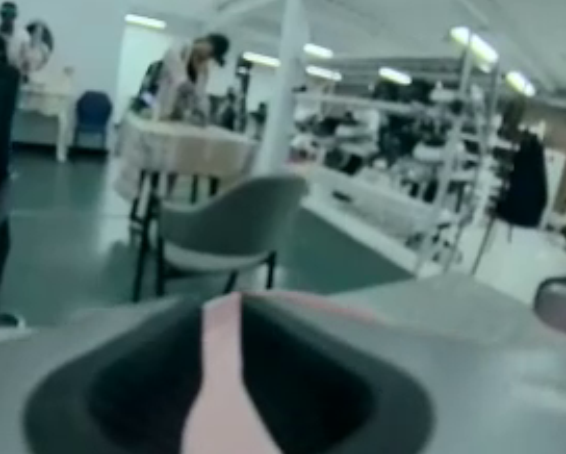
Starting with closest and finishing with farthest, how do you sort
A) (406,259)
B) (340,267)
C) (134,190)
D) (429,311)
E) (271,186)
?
(429,311) < (271,186) < (134,190) < (340,267) < (406,259)

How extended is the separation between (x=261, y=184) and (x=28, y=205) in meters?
2.057

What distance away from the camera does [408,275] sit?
244.0 centimetres

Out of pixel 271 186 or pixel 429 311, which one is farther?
pixel 271 186

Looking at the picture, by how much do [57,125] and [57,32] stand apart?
3.507 ft

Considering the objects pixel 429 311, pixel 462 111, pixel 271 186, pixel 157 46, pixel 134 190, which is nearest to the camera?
pixel 429 311

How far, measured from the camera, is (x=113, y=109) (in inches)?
119.24

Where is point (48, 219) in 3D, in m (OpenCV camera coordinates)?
(-1.561, 0.028, 1.779)

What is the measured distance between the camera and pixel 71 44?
2.502 metres

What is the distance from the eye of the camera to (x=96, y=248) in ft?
5.612

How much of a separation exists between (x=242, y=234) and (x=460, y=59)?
1961mm

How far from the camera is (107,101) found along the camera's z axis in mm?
2894

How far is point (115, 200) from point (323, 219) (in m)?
1.969

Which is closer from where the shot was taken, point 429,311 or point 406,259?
point 429,311

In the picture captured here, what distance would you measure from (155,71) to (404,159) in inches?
76.34

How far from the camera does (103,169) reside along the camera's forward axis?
289.3 centimetres

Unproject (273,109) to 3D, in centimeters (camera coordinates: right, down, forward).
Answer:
(-7.6, -130.0, 333.7)

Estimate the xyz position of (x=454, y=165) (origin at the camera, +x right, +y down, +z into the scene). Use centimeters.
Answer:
(125.1, -38.8, 218.3)

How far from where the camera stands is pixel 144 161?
1364 mm

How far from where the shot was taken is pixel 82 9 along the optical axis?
2391 mm

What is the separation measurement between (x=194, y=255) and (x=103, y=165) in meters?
2.705

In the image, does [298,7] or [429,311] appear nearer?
[429,311]

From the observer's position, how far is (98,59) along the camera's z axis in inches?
108.69
